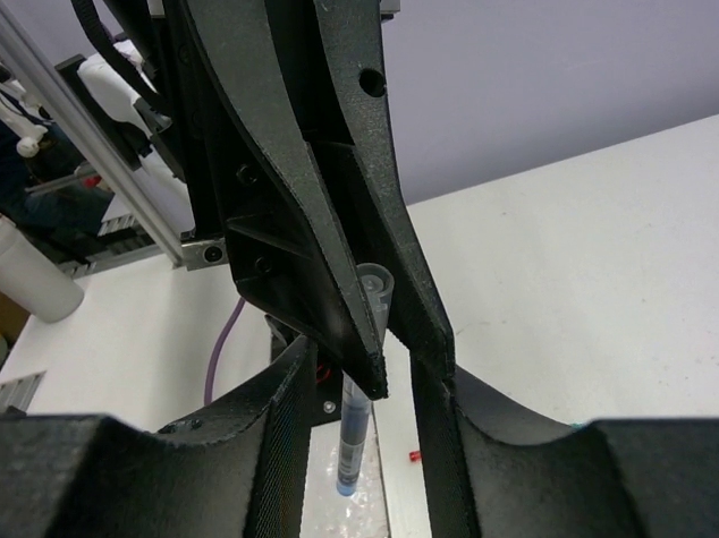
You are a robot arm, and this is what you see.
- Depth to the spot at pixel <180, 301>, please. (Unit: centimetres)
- 71.1 centimetres
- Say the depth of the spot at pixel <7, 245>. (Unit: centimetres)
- 66.8 centimetres
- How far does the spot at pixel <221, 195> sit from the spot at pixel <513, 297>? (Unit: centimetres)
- 47.4 centimetres
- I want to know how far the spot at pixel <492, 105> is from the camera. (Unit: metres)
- 0.664 metres
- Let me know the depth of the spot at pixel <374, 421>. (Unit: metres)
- 0.489 metres
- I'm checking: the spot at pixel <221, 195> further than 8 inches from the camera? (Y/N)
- N
